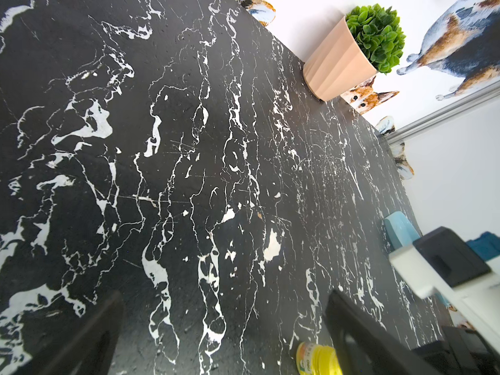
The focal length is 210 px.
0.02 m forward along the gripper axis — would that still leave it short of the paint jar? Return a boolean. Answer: True
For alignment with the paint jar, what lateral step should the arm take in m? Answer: 0.094 m right.
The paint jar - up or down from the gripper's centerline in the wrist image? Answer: In the picture, down.
